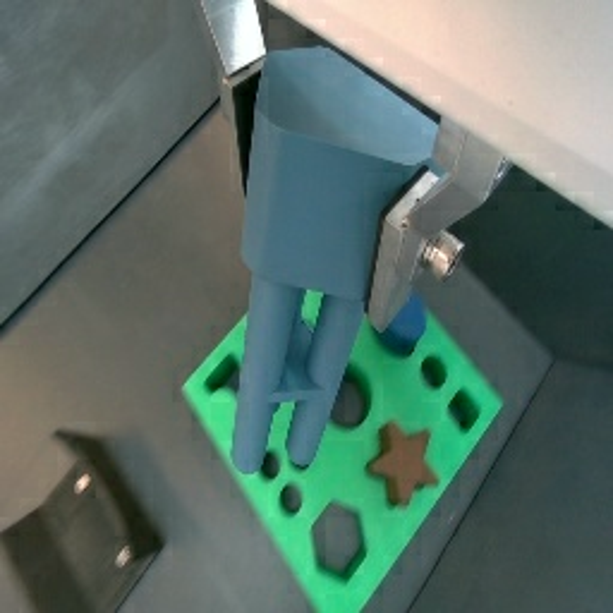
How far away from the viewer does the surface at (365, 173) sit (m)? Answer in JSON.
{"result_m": 0.119}
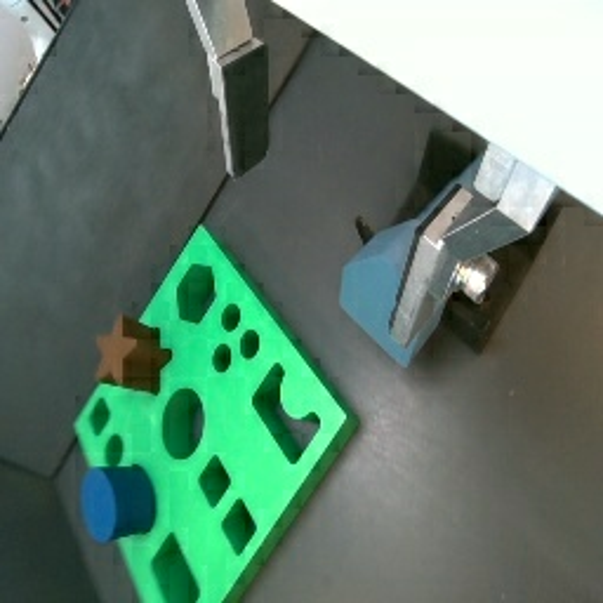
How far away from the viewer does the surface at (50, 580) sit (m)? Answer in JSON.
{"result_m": 0.407}
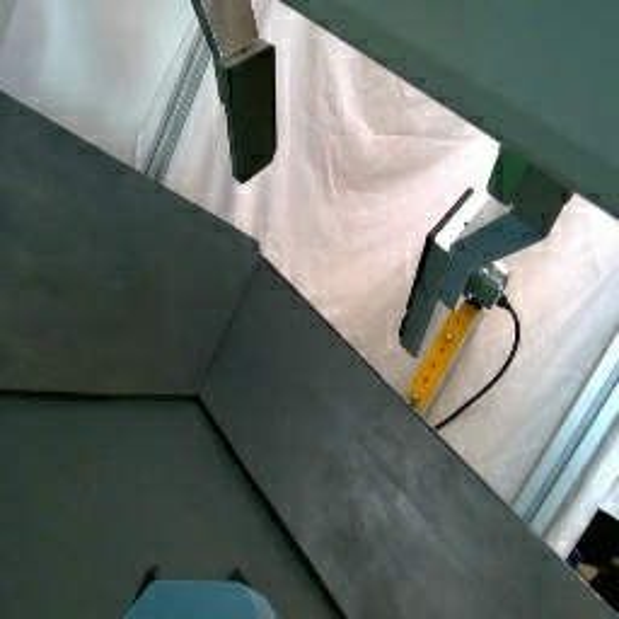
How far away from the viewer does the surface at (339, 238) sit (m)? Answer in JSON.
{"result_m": 0.721}
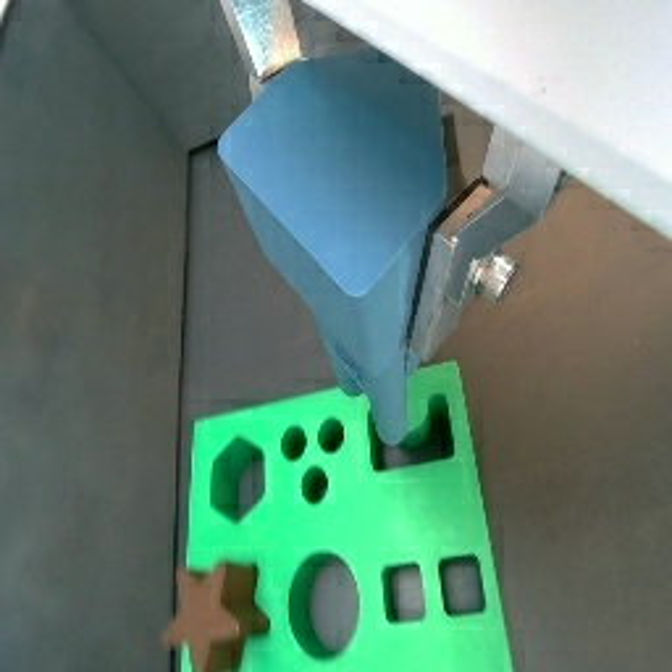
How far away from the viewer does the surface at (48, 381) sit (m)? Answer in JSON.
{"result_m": 0.368}
